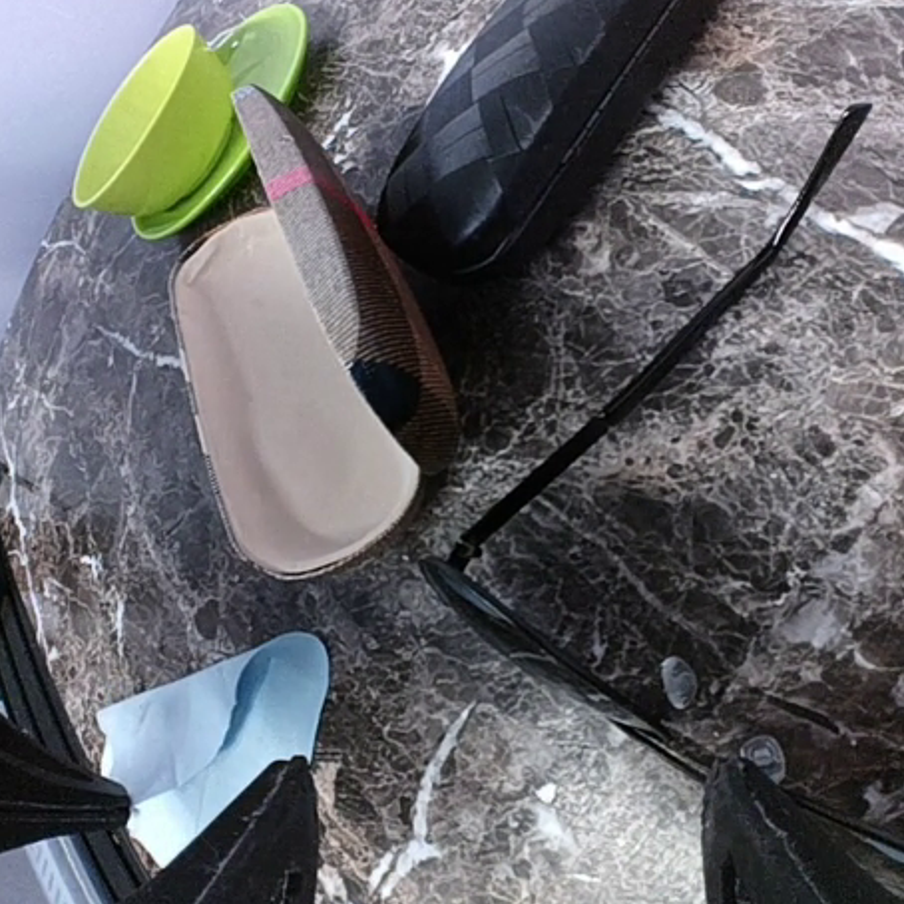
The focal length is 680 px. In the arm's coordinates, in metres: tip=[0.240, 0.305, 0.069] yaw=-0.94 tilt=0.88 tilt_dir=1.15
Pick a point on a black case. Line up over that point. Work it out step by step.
Black case: pixel (522, 126)
Spot straight below the gripper: (649, 745)
Error right in the picture ≈ -0.011 m
Error up in the picture ≈ 0.148 m
Picture right, in the arm's axes = (cos(yaw), sin(yaw)) = (cos(-0.94), sin(-0.94)) = (0.590, -0.808)
Picture up, in the arm's axes = (-sin(yaw), cos(yaw)) = (0.808, 0.590)
Move = error right * picture right + error up * picture up = -0.011 * (0.590, -0.808) + 0.148 * (0.808, 0.590) = (0.113, 0.096) m
Goal = tip + move = (0.240, 0.305) + (0.113, 0.096) = (0.353, 0.401) m
Distance to move = sqrt(0.113^2 + 0.096^2) = 0.148 m
Lined up before the move (within 0.02 m)? 0.148 >= 0.02, so no
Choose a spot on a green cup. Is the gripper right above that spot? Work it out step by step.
Green cup: pixel (156, 142)
Spot straight below the gripper: (649, 745)
Error right in the picture ≈ -0.200 m
Error up in the picture ≈ 0.239 m
Picture right, in the arm's axes = (cos(yaw), sin(yaw)) = (cos(-0.94), sin(-0.94)) = (0.590, -0.808)
Picture up, in the arm's axes = (-sin(yaw), cos(yaw)) = (0.808, 0.590)
Move = error right * picture right + error up * picture up = -0.200 * (0.590, -0.808) + 0.239 * (0.808, 0.590) = (0.075, 0.303) m
Goal = tip + move = (0.240, 0.305) + (0.075, 0.303) = (0.315, 0.608) m
Distance to move = sqrt(0.075^2 + 0.303^2) = 0.312 m
Lined up (within 0.02 m)? 0.312 >= 0.02, so no
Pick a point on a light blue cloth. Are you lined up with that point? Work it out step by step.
Light blue cloth: pixel (192, 739)
Spot straight below the gripper: (649, 745)
Error right in the picture ≈ -0.184 m
Error up in the picture ≈ -0.018 m
Picture right, in the arm's axes = (cos(yaw), sin(yaw)) = (cos(-0.94), sin(-0.94)) = (0.590, -0.808)
Picture up, in the arm's axes = (-sin(yaw), cos(yaw)) = (0.808, 0.590)
Move = error right * picture right + error up * picture up = -0.184 * (0.590, -0.808) + (-0.018) * (0.808, 0.590) = (-0.123, 0.138) m
Goal = tip + move = (0.240, 0.305) + (-0.123, 0.138) = (0.117, 0.443) m
Distance to move = sqrt((-0.123)^2 + 0.138^2) = 0.185 m
Lined up (within 0.02 m)? 0.185 >= 0.02, so no
